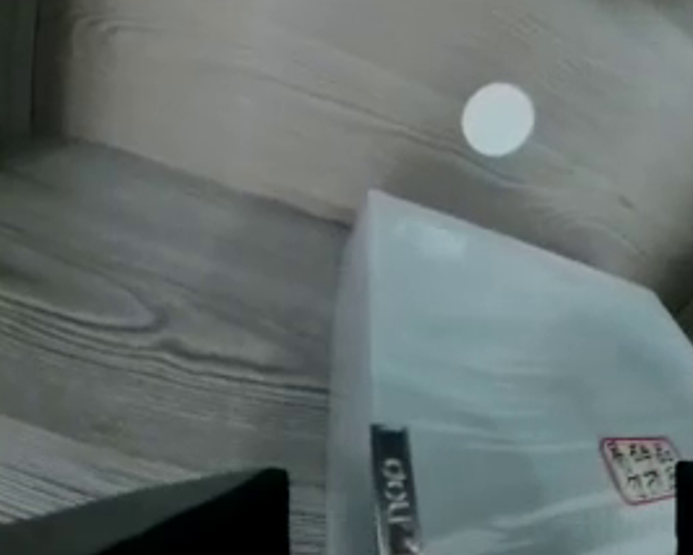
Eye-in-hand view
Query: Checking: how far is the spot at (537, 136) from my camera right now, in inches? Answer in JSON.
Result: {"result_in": 9.3}
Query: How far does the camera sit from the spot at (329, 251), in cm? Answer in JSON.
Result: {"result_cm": 26.7}
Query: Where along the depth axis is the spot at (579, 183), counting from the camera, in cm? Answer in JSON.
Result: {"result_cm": 25.3}
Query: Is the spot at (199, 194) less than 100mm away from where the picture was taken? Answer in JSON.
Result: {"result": false}
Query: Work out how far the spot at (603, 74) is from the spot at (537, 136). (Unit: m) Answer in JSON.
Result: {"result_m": 0.062}
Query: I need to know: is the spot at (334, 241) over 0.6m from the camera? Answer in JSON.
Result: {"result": false}
